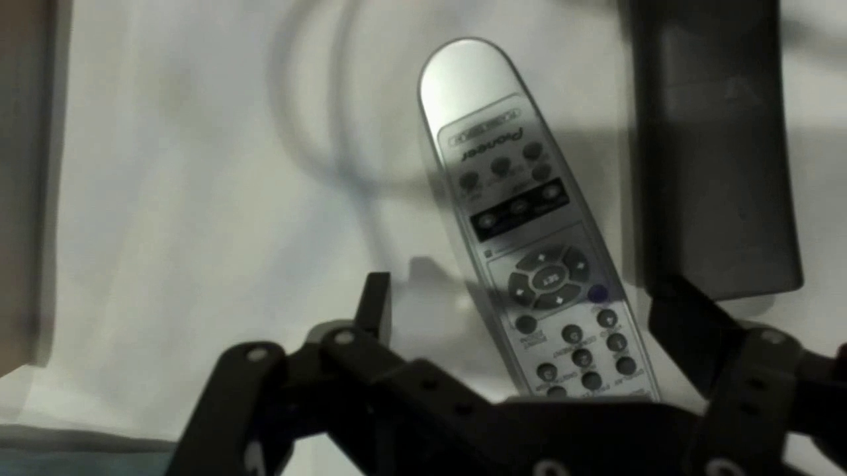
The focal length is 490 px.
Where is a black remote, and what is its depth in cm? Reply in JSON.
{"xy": [710, 167], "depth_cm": 17.1}
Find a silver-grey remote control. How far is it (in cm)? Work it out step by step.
Location: (557, 313)
Edges: (469, 255), (587, 207)
Size in the image = √((587 − 469)² + (255 − 207)²) = 127 px
Actual size ≈ 4.8 cm
Depth = focal length × actual size / size in the image = 490 × 4.8 / 127 = 18.5 cm
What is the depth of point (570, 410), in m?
0.094
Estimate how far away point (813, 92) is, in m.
0.188
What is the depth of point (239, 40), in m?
0.185
